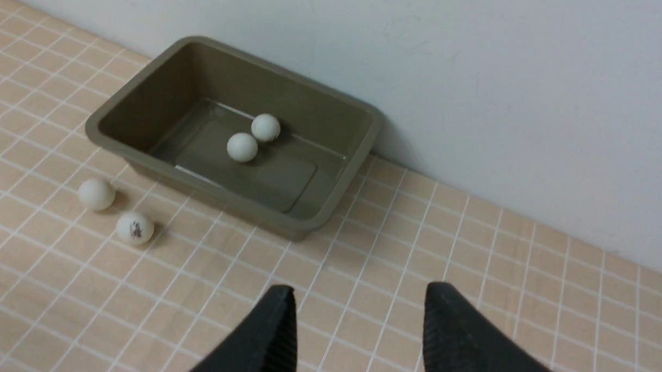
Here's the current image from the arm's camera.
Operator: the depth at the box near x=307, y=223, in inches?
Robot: 20.6 in.
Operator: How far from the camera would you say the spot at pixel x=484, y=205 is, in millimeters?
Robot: 682 mm.
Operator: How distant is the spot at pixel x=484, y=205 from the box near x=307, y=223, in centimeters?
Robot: 28.7 cm.
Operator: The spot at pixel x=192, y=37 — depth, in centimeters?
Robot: 68.6 cm.
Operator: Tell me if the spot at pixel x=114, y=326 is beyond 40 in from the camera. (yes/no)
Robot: No.
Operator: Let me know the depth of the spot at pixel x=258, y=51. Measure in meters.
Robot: 0.681 m.
